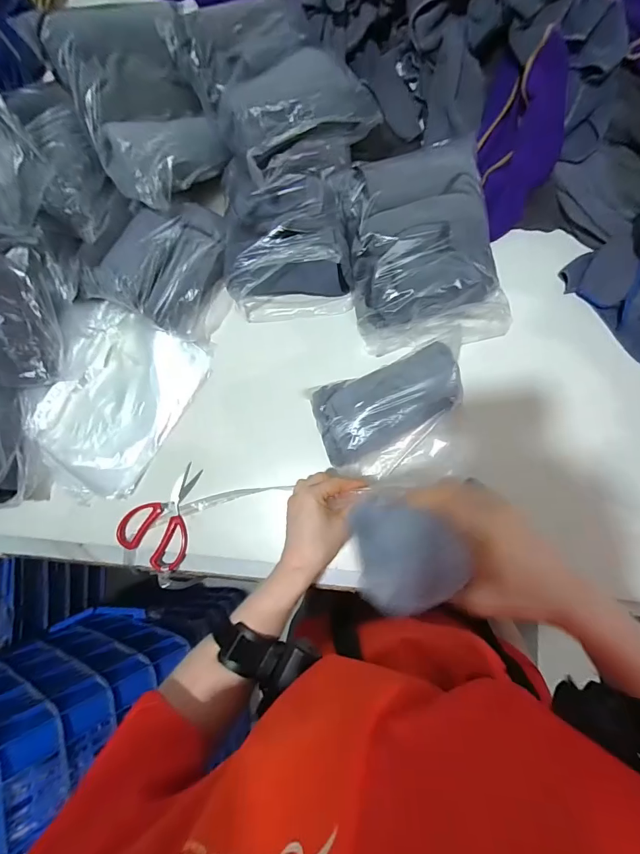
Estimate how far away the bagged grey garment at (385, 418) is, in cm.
45.6
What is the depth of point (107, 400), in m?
0.52
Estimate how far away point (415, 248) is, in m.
0.45
